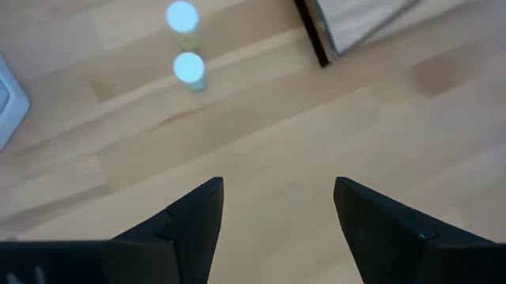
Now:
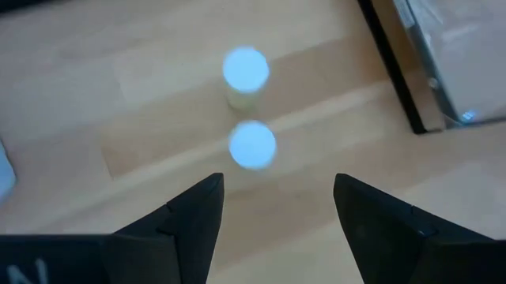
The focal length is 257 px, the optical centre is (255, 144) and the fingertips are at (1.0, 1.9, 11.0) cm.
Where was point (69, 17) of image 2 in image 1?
out of view
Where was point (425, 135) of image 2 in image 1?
[327, 68]
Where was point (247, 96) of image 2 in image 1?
[190, 38]
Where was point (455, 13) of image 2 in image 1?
out of view
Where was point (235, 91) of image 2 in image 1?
[178, 34]
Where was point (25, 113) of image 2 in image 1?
[28, 55]
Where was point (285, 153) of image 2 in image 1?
[226, 82]
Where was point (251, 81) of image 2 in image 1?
[187, 25]
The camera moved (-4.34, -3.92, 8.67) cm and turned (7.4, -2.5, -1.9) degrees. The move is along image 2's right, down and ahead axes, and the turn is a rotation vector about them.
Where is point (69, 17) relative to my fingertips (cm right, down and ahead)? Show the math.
Match in image 1: out of view, so can't triangulate
Estimated depth ≈ 19.9 cm
Right of the camera ≈ -14.6 cm
Down from the camera ≈ -10.0 cm
Offset = (right, down, depth) − fingertips = (-14.6, -10.0, 19.9) − (1.0, 1.9, 11.0) = (-15.6, -11.9, 8.9) cm
Between the fingers? no
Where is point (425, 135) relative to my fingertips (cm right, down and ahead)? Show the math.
Match in image 1: (327, 68)
Lens distortion: small
Corrected for the turn = (327, 68) rotated by (-7.4, 2.5, 1.9) degrees = (339, 105)
Parallax in x = 339 − 425 = -86 px
Pixels from centre = 339 − 255 = 84 px
Depth = (focal length × move right − pixels from centre × move ahead) / parallax = (257 × (-4.34) − 84 × 8.67) / (-86) = (-1115.38 − 728.28) / (-86) = -1843.66 / (-86) = 21.4 cm
Right of the camera ≈ 14.3 cm
Down from the camera ≈ -0.7 cm
Offset = (right, down, depth) − fingertips = (14.3, -0.7, 21.4) − (1.0, 1.9, 11.0) = (13.3, -2.6, 10.4) cm
Between the fingers? no
